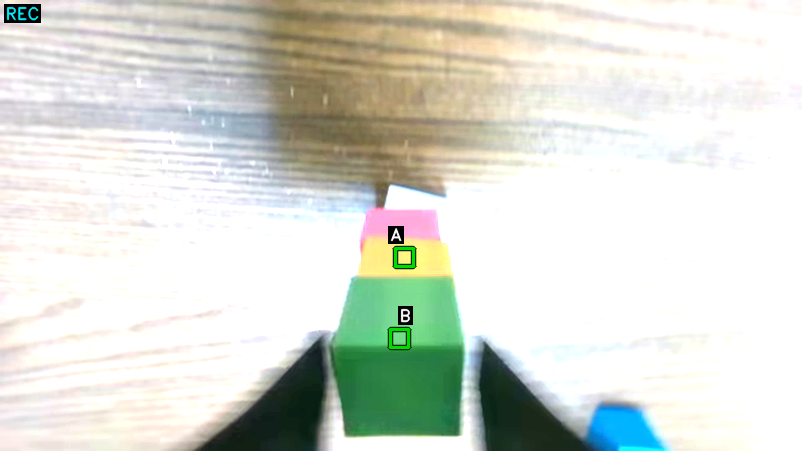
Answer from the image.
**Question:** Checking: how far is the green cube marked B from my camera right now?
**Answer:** 8.2 cm

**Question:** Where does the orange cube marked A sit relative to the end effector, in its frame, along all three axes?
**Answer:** right: 0.1 cm, up: 1.3 cm, forward: 2.3 cm

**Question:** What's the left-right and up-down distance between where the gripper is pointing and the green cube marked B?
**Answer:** left: 0.0 cm, up: 1.6 cm

